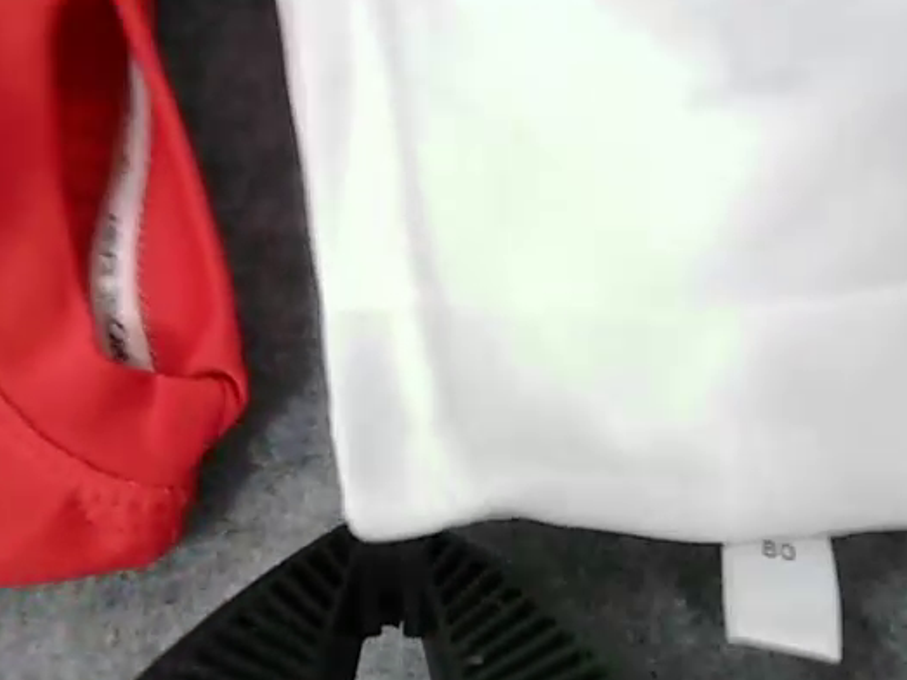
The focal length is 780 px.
(1) how far is it the red shirt at 25,325 to the small white label at 781,594
Solution: 0.131 m
(2) How wide must the gripper open to fit around the small white label at 781,594?
Solution: 0.017 m
